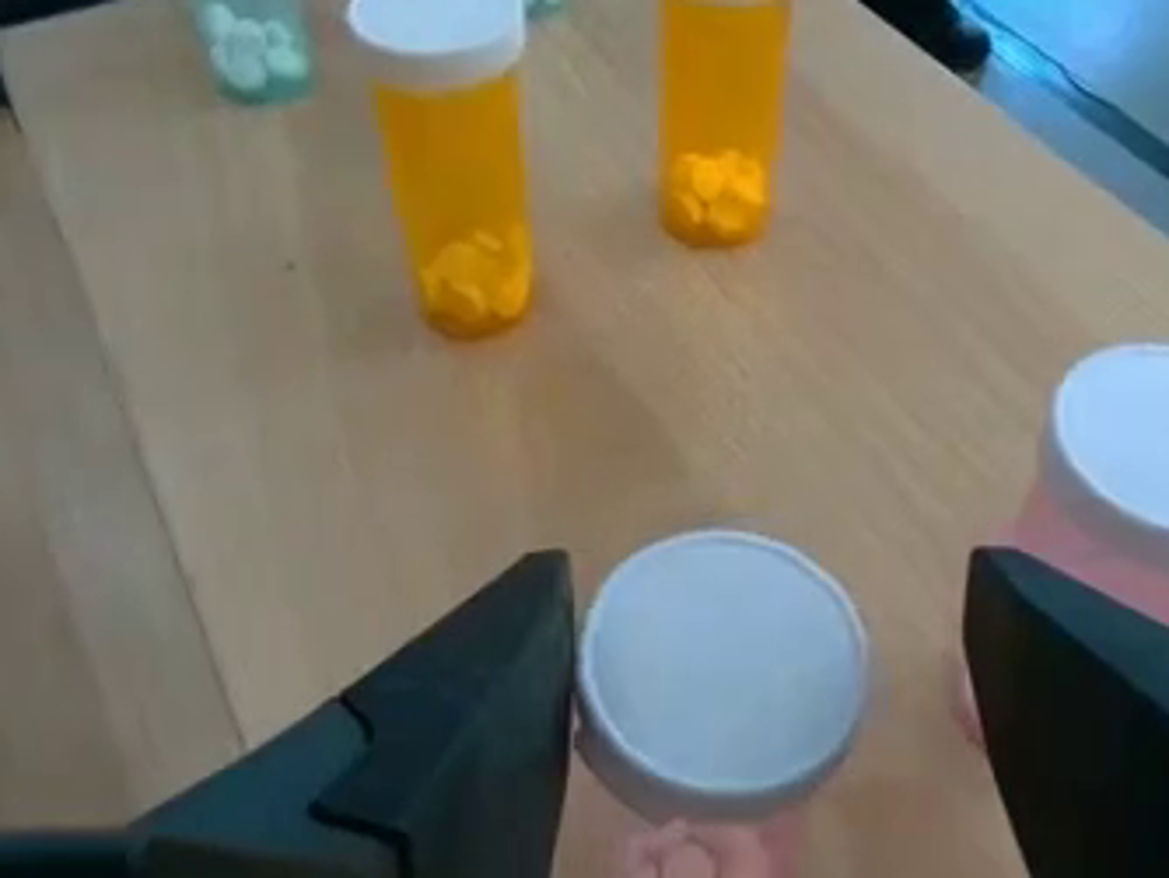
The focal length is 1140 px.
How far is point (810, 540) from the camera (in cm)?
18.3
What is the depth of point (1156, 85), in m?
2.06
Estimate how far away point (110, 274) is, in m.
0.22
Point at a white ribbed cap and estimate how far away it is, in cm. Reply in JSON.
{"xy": [435, 15], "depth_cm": 16.9}
